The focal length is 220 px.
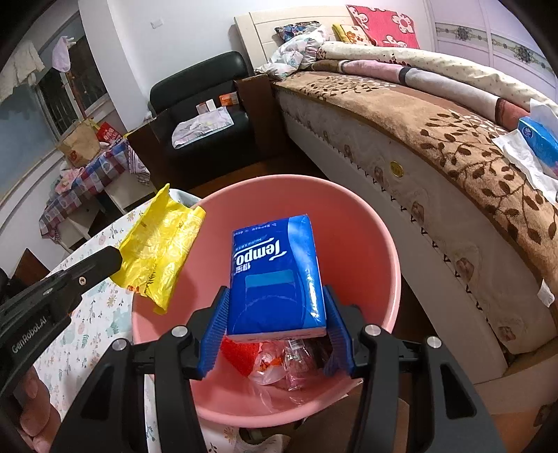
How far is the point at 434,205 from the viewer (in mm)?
319

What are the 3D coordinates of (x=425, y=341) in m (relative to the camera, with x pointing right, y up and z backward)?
(0.059, -0.042, -0.063)

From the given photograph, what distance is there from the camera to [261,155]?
127.0 cm

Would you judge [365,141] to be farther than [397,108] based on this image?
Yes

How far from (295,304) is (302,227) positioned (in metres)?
0.05

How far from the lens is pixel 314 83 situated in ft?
2.28

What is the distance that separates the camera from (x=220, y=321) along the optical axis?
0.309 feet

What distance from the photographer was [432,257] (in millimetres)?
369

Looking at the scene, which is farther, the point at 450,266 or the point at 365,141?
the point at 365,141

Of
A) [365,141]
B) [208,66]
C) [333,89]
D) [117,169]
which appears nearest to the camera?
[365,141]

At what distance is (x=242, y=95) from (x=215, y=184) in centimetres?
56.4

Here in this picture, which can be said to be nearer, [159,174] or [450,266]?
[450,266]

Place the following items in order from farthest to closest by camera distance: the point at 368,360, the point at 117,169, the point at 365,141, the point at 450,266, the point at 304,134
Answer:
the point at 117,169
the point at 304,134
the point at 365,141
the point at 450,266
the point at 368,360

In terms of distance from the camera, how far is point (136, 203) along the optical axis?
4.560 feet

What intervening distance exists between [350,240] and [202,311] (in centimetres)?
15.2

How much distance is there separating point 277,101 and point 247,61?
2.243 feet

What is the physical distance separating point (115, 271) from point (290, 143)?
4.312ft

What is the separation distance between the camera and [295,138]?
3.703 ft

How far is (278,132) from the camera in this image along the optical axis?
1.19 meters

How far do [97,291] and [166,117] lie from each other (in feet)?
4.66

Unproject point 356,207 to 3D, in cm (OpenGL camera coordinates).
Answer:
(6.6, 2.4, -16.9)

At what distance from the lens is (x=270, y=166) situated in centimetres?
124.1

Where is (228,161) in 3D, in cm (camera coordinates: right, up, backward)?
(-29.9, 45.9, -123.4)
